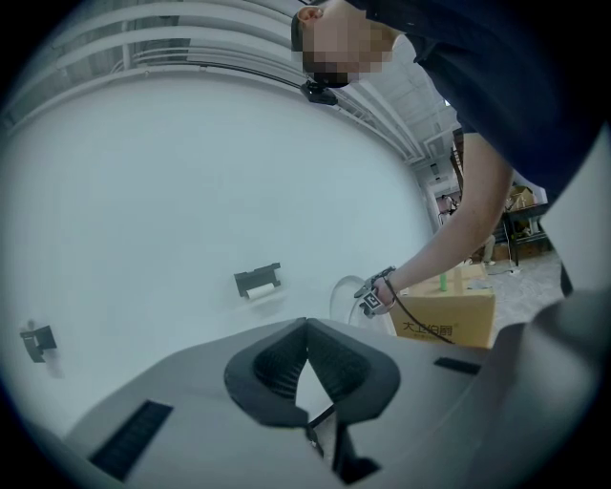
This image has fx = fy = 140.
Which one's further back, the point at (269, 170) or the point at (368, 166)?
the point at (368, 166)
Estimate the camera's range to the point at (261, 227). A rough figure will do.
roughly 64 centimetres
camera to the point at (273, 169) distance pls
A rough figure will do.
roughly 74 centimetres
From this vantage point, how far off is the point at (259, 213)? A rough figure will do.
roughly 65 centimetres
